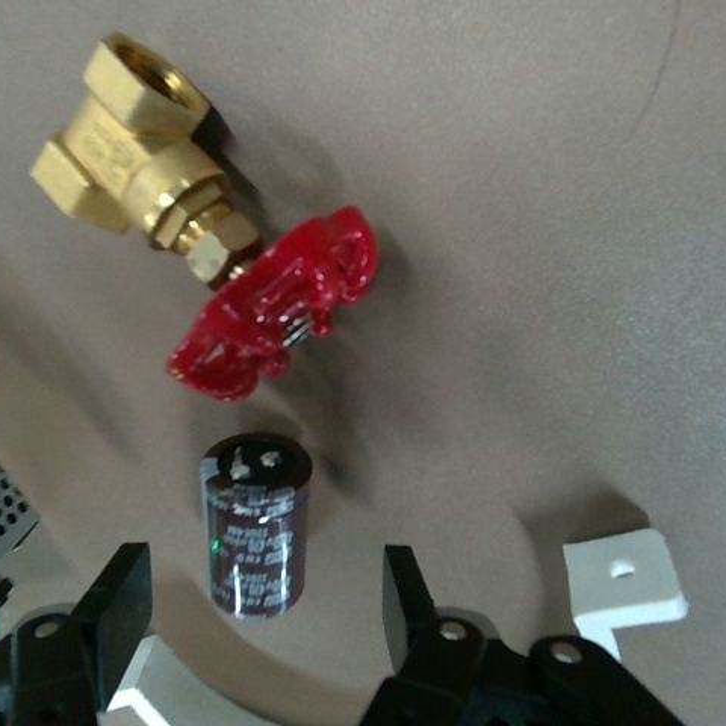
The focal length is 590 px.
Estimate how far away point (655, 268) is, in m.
0.13
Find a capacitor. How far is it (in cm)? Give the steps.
Pixel: (254, 527)
Edge pixels: (255, 433), (255, 619)
Size in the image = 619 − 433 = 186 px
True size ≈ 5.2 cm
Distance = focal length × true size / size in the image = 590 × 5.2 / 186 = 16.5 cm
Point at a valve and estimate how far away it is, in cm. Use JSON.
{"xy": [218, 257], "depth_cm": 11.9}
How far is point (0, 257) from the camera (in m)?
0.17
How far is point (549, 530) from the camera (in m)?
0.17
